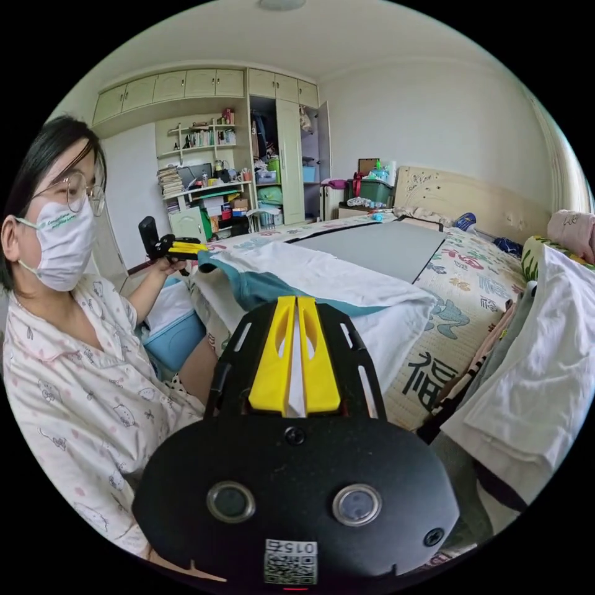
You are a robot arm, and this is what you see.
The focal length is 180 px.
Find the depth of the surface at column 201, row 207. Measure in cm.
221.7cm
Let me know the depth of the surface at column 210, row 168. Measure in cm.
205.8cm
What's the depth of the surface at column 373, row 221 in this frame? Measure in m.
1.261m
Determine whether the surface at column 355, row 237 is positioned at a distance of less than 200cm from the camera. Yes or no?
Yes
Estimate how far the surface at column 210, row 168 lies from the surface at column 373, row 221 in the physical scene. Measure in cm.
251.7cm
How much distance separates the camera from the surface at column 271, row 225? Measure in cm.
278.2cm
